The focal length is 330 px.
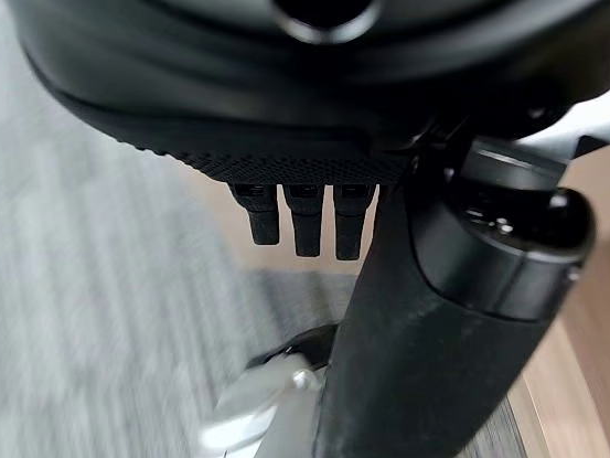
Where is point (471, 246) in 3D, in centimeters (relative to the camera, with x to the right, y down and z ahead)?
(2.5, 0.3, 4.9)

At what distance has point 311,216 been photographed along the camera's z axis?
0.477 ft

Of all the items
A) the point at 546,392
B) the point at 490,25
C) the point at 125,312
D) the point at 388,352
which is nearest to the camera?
the point at 490,25

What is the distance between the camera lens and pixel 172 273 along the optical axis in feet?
1.896

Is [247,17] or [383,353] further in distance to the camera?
[383,353]

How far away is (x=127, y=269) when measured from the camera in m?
0.582

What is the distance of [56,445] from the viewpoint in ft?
1.691

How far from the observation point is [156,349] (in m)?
0.548

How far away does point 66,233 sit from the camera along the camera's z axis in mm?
600

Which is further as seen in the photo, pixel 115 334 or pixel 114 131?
pixel 115 334

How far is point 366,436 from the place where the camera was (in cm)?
7.6

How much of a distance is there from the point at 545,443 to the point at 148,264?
2.254 ft

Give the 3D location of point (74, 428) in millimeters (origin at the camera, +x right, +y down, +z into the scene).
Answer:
(-345, 300, 521)

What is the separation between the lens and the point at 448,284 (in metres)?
0.052

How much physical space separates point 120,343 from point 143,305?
2.62 inches

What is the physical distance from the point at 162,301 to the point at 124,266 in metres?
0.089

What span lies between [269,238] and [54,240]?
0.585 m

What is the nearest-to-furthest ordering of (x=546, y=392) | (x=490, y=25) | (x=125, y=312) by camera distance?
1. (x=490, y=25)
2. (x=546, y=392)
3. (x=125, y=312)

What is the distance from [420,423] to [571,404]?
55.2cm

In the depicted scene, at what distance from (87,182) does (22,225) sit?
0.404 feet

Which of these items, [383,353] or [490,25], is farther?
[383,353]

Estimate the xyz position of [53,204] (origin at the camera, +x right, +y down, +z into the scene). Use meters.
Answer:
(-0.426, -0.040, 0.613)

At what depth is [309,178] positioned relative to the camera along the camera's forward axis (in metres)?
0.081
